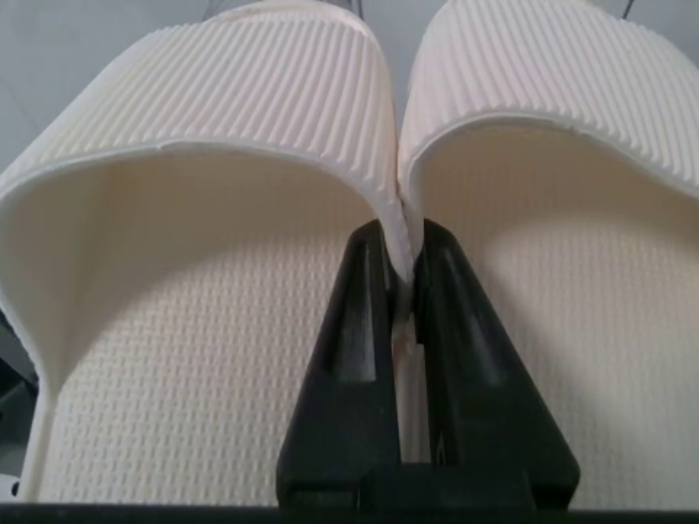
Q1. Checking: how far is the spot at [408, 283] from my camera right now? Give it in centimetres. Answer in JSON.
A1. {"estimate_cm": 10.6}

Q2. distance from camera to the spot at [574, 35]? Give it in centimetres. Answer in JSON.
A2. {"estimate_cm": 13.4}

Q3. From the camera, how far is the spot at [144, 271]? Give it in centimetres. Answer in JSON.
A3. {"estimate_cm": 13.6}

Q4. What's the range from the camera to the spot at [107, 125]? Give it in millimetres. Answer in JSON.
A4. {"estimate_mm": 110}

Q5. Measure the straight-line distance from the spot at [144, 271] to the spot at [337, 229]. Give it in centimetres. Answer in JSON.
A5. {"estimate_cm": 5.5}

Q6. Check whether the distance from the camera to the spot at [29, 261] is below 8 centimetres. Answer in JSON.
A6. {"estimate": false}

